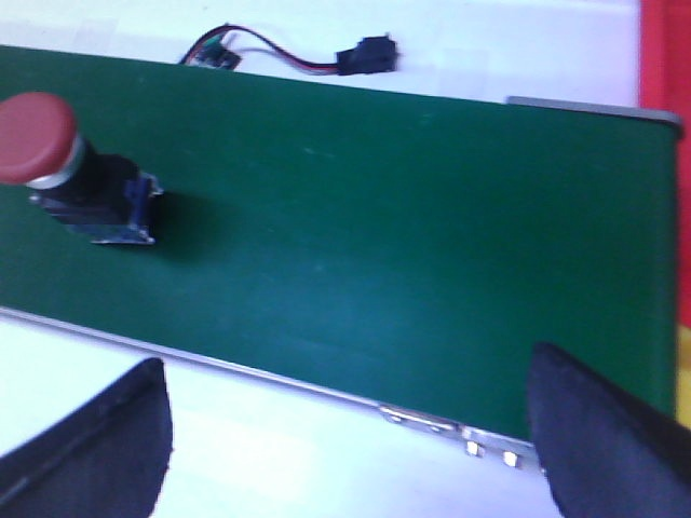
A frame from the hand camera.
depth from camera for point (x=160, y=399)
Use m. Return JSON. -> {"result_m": 0.106}
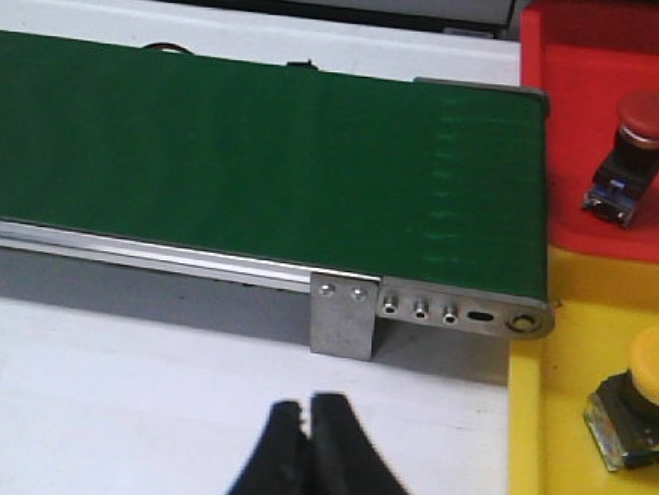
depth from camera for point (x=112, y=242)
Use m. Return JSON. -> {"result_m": 0.360}
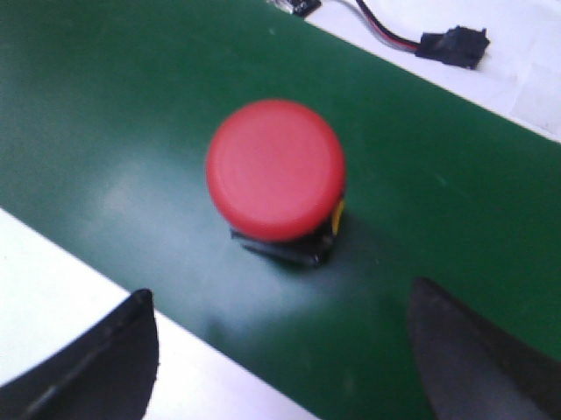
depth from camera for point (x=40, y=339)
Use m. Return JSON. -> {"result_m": 0.248}
